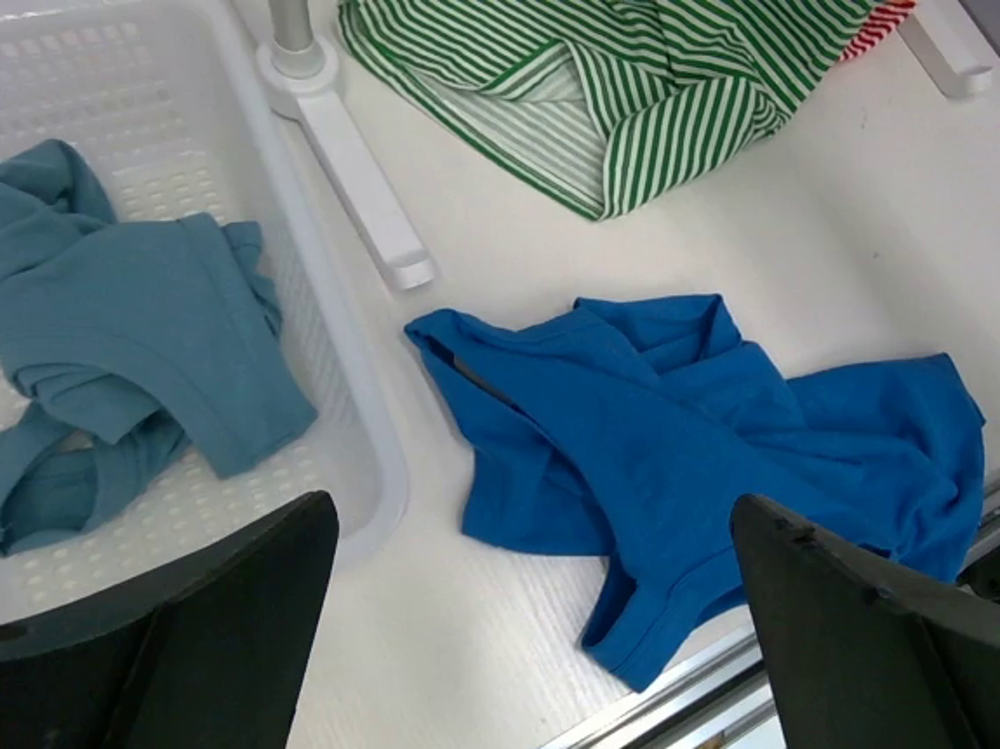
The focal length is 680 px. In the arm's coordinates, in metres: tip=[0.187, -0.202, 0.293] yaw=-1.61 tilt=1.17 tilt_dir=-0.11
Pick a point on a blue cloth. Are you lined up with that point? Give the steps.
Blue cloth: at (621, 424)
Going straight down, the gripper lands at: (467, 585)
Offset right in the image ≈ 0.088 m
Offset up in the image ≈ 0.096 m
Image right, in the arm's axes = (cos(yaw), sin(yaw)) = (cos(-1.61), sin(-1.61)) = (-0.039, -0.999)
Image up, in the arm's axes = (-sin(yaw), cos(yaw)) = (0.999, -0.039)
Move = offset right × image right + offset up × image up = 0.088 × (-0.039, -0.999) + 0.096 × (0.999, -0.039) = (0.092, -0.092) m
Target = tip + move = (0.187, -0.202) + (0.092, -0.092) = (0.279, -0.294) m
Distance to move = √(0.092² + (-0.092)²) = 0.130 m
Lined up (within 0.02 m)? 0.130 ≥ 0.02, so no
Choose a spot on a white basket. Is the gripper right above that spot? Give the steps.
White basket: at (146, 82)
Going straight down, the gripper lands at: (467, 585)
Offset right in the image ≈ -0.212 m
Offset up in the image ≈ 0.291 m
Image right, in the arm's axes = (cos(yaw), sin(yaw)) = (cos(-1.61), sin(-1.61)) = (-0.039, -0.999)
Image up, in the arm's axes = (-sin(yaw), cos(yaw)) = (0.999, -0.039)
Move = offset right × image right + offset up × image up = -0.212 × (-0.039, -0.999) + 0.291 × (0.999, -0.039) = (0.299, 0.200) m
Target = tip + move = (0.187, -0.202) + (0.299, 0.200) = (0.486, -0.002) m
Distance to move = √(0.299² + 0.200²) = 0.360 m
Lined up (within 0.02 m)? 0.360 ≥ 0.02, so no
